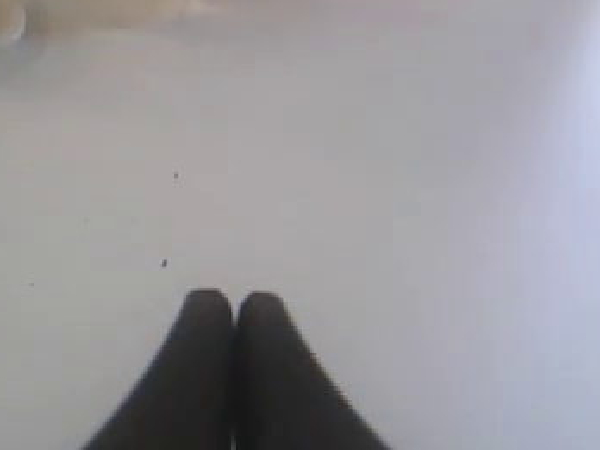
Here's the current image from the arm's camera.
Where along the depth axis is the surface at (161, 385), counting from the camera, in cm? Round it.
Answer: 9 centimetres
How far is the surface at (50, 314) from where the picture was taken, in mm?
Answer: 318 millimetres
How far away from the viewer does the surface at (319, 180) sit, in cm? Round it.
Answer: 42 centimetres
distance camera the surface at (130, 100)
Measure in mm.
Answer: 436 millimetres
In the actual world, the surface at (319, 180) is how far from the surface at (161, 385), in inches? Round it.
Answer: 13 inches
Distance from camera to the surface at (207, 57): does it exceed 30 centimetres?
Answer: yes
